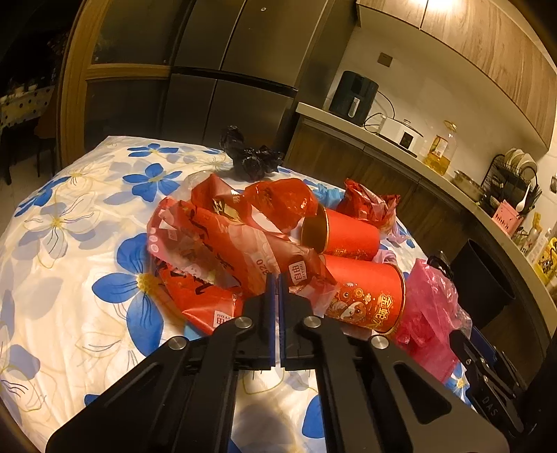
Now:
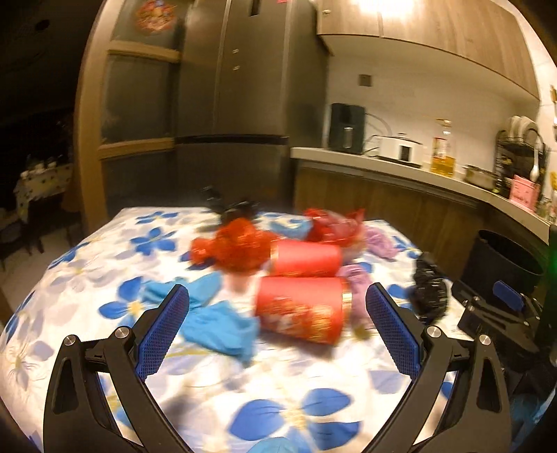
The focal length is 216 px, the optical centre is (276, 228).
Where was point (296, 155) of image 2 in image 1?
[301, 111]
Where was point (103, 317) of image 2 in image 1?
[102, 299]
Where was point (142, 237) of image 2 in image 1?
[139, 175]
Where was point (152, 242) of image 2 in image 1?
[152, 183]
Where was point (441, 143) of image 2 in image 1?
[441, 143]
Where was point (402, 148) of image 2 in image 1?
[405, 135]
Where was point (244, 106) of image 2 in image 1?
[260, 48]
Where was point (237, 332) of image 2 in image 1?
hidden
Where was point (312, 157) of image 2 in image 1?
[316, 117]
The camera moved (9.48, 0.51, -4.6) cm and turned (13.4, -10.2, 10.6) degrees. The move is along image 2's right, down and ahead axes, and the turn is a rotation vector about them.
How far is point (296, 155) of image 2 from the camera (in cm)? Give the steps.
In image 1: (301, 111)
Lens distortion: too large to triangulate
Estimated depth: about 96.0 cm
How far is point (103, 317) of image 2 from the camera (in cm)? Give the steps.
In image 1: (102, 299)
Lens distortion: too large to triangulate
Estimated depth: about 16.2 cm
